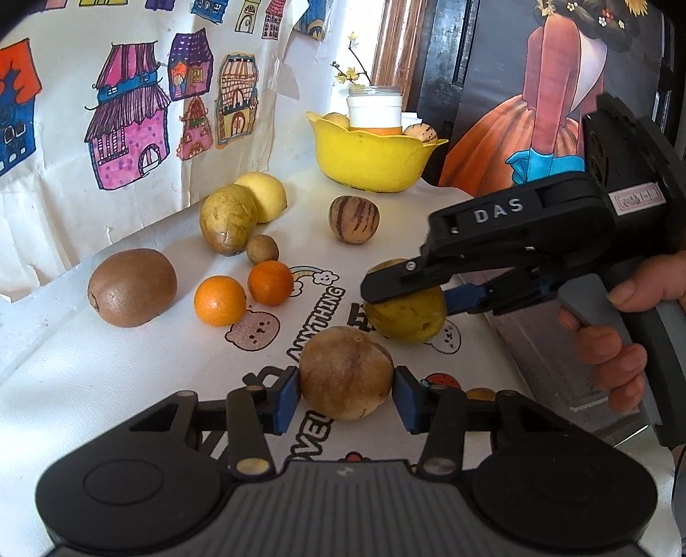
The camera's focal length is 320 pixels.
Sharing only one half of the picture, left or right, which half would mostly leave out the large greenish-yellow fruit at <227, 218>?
right
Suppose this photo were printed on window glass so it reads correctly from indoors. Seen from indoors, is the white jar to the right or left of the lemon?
right
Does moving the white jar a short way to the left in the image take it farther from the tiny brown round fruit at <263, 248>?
no
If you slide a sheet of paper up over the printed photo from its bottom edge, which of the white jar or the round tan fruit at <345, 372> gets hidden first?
the round tan fruit
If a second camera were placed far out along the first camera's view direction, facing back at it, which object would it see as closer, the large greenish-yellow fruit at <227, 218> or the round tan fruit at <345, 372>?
the large greenish-yellow fruit
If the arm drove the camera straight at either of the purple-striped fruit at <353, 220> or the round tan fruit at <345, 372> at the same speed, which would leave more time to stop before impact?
the purple-striped fruit
